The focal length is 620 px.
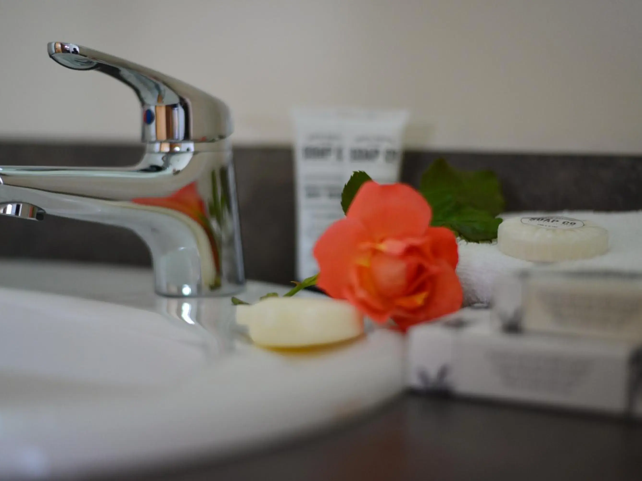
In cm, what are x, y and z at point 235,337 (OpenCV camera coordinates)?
(-5, 6, 40)

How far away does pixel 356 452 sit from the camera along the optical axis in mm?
249

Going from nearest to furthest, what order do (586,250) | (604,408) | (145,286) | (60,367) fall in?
(604,408) → (586,250) → (60,367) → (145,286)

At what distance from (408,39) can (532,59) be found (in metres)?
0.11

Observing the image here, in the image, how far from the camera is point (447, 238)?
0.36 meters

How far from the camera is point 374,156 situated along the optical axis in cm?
53

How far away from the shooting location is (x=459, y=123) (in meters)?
0.55

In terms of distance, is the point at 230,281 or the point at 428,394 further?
the point at 230,281

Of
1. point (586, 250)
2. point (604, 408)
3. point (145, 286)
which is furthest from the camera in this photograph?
point (145, 286)

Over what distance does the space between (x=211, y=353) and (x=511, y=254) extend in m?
0.19

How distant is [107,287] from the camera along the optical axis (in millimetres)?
568

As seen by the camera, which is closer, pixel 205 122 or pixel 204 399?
pixel 204 399

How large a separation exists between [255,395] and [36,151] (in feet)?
1.76

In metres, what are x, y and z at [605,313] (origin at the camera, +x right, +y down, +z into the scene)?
(0.12, 0.03, 0.27)

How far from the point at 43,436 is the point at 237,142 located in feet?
1.38

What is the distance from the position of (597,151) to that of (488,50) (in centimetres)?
13

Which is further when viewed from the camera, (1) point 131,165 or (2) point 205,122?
(1) point 131,165

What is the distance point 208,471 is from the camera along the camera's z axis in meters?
0.24

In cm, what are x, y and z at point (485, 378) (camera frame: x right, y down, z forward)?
(8, 6, 29)

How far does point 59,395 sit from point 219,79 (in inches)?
13.3

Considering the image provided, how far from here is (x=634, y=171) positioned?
1.63 feet

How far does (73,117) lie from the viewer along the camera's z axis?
686 mm

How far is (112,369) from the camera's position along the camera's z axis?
1.43 feet
